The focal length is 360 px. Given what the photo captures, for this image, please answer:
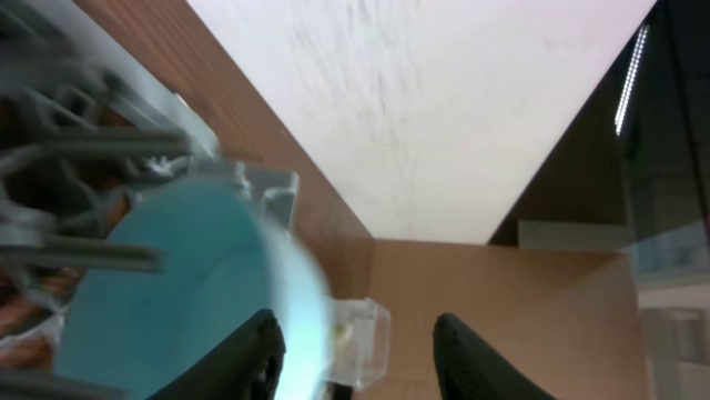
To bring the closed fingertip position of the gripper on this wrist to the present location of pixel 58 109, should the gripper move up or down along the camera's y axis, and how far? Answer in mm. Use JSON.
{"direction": "up", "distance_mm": 80}

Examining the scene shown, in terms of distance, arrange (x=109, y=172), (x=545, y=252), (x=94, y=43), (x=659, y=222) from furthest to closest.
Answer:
(x=659, y=222), (x=545, y=252), (x=109, y=172), (x=94, y=43)

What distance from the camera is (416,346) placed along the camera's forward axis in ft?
3.523

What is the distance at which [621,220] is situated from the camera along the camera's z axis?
3.528ft

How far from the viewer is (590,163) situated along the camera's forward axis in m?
1.085

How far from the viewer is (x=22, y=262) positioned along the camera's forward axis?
16.9 cm

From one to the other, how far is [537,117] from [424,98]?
136 mm

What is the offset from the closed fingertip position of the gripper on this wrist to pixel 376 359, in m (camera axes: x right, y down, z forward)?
(0.042, 0.316, 0.698)

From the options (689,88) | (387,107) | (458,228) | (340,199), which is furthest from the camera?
(689,88)

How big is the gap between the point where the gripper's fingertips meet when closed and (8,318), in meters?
0.182

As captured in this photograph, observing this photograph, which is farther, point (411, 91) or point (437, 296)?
point (437, 296)

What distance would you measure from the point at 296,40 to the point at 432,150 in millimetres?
267

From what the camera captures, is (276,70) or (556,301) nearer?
(276,70)

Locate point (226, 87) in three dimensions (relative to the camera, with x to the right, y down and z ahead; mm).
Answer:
(-130, -113, 357)

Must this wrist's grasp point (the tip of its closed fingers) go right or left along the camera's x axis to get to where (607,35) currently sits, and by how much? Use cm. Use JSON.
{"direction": "right", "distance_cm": 20.5}

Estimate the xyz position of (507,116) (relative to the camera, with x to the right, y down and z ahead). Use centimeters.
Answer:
(17.5, -9.9, 42.1)

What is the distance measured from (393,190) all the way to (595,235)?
750 millimetres

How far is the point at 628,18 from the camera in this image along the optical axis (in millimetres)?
274

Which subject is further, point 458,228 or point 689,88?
point 689,88

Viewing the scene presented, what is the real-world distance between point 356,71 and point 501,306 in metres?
0.933

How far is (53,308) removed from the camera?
7.24 inches

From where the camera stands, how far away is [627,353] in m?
0.964

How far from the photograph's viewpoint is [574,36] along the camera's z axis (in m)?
0.295

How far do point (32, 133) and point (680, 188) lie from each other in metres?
3.427

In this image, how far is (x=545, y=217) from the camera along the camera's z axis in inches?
41.99

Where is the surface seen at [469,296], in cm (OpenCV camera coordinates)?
(33.9, 28.9, 109.2)

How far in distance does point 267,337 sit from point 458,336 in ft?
0.145
